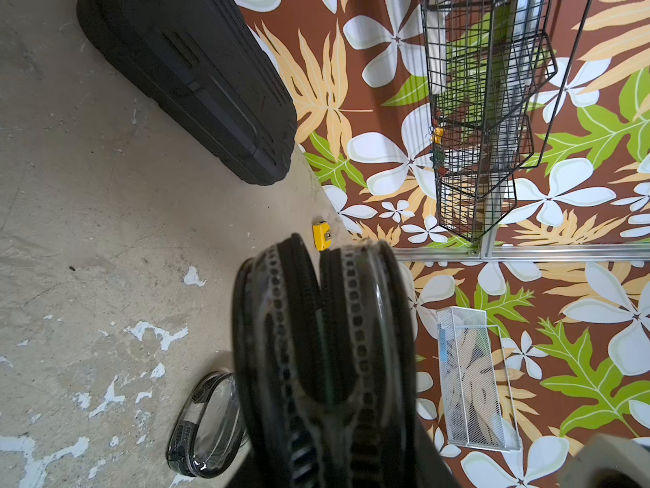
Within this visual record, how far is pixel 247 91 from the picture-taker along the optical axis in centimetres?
33.1

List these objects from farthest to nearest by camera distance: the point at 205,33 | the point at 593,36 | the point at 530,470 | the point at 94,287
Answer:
the point at 530,470, the point at 593,36, the point at 205,33, the point at 94,287

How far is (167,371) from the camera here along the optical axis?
310 mm

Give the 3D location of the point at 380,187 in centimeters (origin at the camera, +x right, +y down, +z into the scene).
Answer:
(13.9, -13.0, 66.2)

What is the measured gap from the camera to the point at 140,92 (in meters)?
0.289

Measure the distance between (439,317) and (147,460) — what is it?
0.598 m

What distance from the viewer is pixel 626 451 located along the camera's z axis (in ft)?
0.291

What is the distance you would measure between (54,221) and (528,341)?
0.883 metres

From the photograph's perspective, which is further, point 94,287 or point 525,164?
point 525,164

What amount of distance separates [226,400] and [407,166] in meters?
0.519

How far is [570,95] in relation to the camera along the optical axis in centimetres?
39.0

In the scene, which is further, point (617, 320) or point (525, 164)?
point (617, 320)

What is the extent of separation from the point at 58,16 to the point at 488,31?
0.437 metres

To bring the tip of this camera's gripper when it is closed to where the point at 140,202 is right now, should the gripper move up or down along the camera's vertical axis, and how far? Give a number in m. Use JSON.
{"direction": "up", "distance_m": 0.089}

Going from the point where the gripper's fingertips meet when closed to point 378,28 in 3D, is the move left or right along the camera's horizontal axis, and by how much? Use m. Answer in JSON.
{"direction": "right", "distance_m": 0.071}

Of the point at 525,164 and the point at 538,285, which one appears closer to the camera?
the point at 525,164

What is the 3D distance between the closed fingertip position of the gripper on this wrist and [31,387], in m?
0.258

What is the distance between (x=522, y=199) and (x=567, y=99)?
0.238m

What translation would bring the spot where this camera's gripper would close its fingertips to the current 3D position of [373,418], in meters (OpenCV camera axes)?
(0.005, -0.016, -0.039)

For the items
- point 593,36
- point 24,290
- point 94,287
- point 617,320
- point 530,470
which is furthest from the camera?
point 617,320

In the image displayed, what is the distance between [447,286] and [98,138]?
82.6 centimetres

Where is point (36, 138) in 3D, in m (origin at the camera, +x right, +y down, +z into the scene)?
(-0.220, -0.076, 0.221)

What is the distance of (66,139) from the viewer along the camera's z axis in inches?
9.32

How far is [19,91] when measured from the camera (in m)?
0.213

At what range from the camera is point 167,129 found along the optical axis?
31.4 cm

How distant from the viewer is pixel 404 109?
0.476 meters

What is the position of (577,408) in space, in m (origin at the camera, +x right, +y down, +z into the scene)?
(0.554, 0.337, 0.570)
